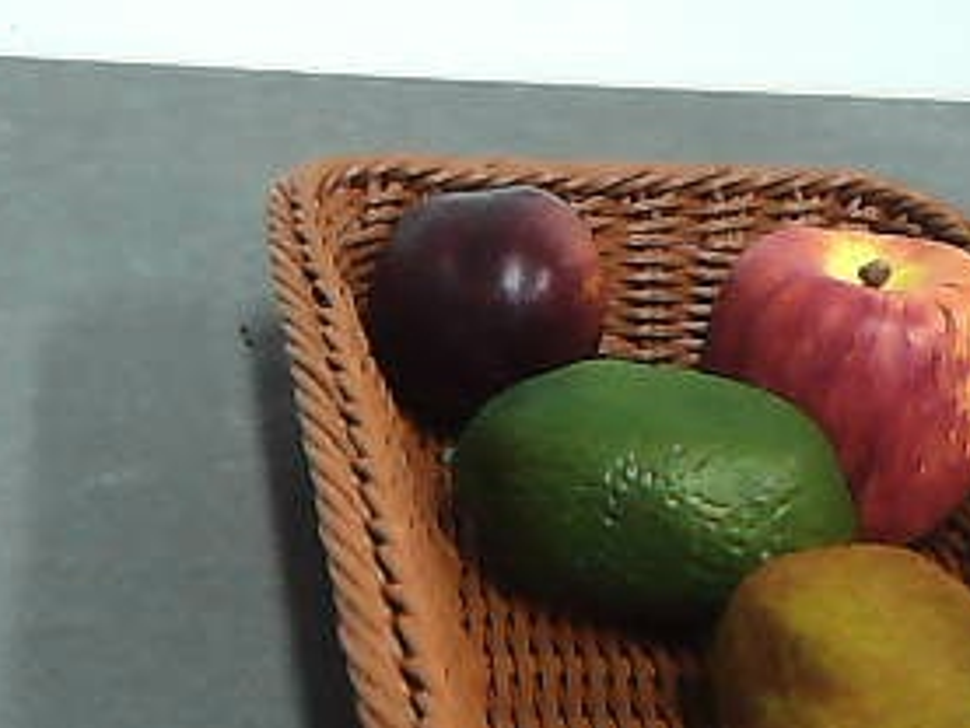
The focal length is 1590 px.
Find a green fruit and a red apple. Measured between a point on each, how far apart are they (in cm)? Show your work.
Green fruit: pixel (621, 491), depth ≈ 32.6 cm
Red apple: pixel (887, 334), depth ≈ 34.8 cm
Offset in the image plane ≈ 7.1 cm
Depth offset = 34.8 − 32.6 = 2.2 cm
Total distance = √(offset in the image plane² + depth offset²) = √(7.1² + 2.2²) = 7.4 cm
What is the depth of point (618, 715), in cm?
33.3
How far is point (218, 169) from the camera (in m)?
0.608
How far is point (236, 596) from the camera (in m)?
0.370
